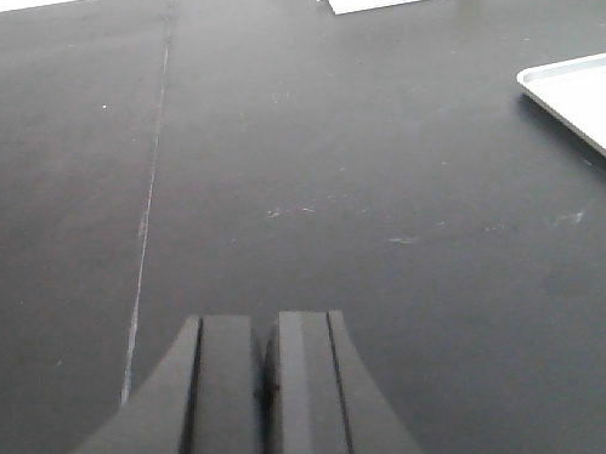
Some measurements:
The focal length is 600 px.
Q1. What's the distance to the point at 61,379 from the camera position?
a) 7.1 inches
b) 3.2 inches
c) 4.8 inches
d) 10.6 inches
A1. d

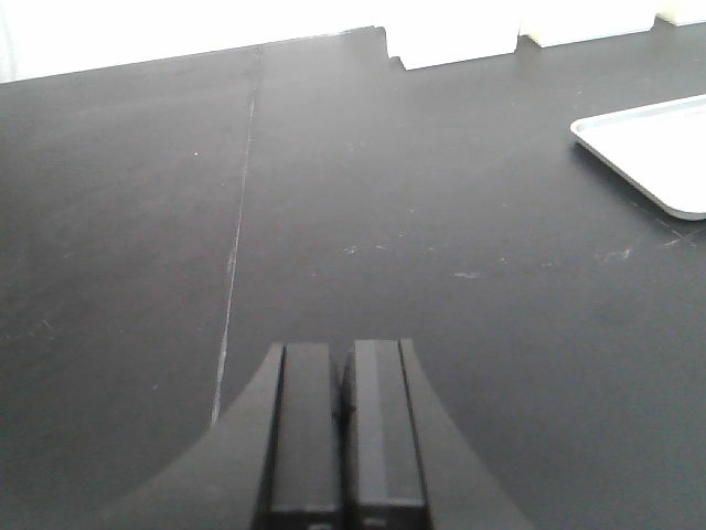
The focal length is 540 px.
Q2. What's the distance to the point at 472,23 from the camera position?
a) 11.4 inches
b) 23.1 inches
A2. b

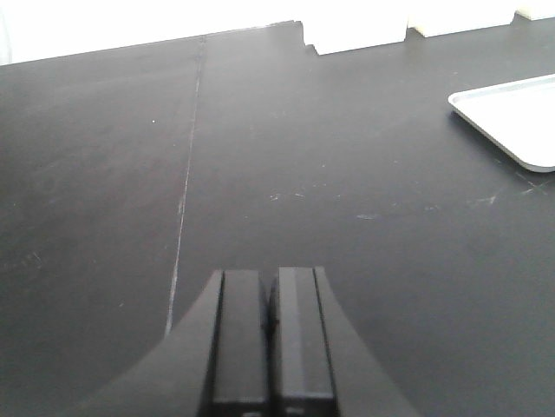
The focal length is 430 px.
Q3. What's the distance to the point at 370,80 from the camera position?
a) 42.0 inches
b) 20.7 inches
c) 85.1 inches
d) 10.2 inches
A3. b

